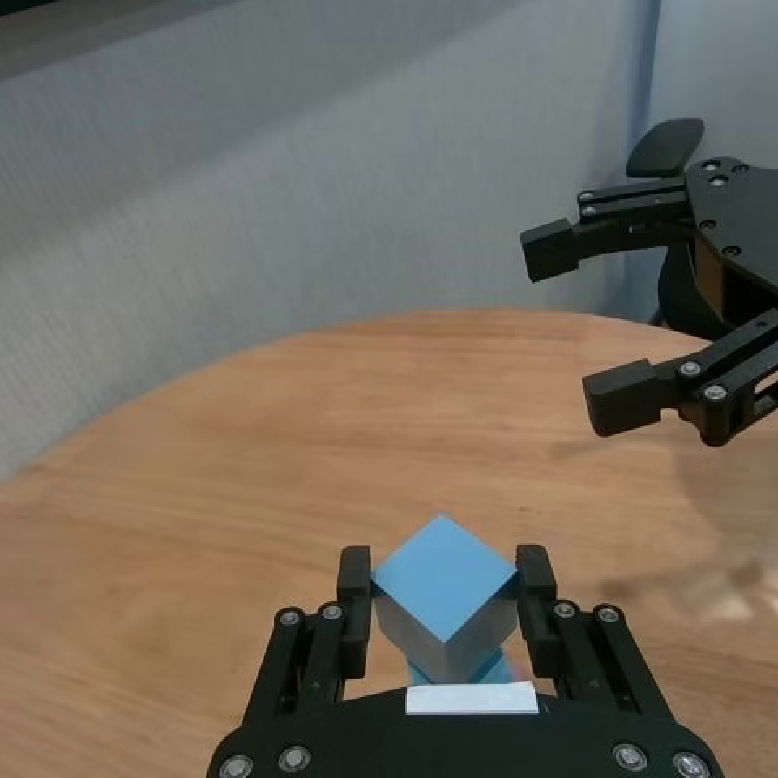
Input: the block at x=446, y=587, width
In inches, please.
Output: Around 1.5 inches.
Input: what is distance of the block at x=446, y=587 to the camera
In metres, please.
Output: Around 0.160 metres.
